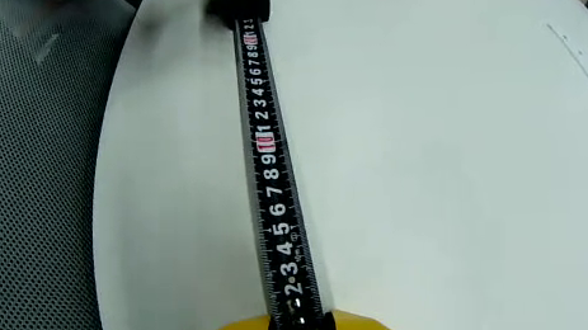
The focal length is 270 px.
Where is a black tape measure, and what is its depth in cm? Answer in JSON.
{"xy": [287, 267], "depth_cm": 12.4}
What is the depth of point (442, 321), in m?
0.123
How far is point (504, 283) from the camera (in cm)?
12.5
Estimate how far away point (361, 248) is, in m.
0.139
